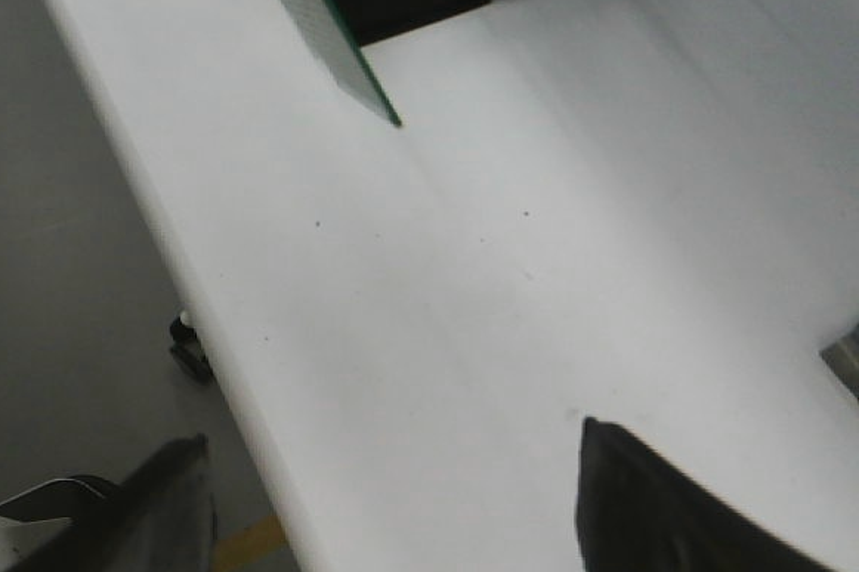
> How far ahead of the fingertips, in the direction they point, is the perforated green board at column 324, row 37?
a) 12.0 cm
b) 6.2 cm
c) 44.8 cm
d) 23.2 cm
d)
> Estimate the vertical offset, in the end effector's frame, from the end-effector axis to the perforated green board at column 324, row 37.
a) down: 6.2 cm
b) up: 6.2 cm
b)
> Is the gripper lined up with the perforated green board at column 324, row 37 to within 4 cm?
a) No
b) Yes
a)
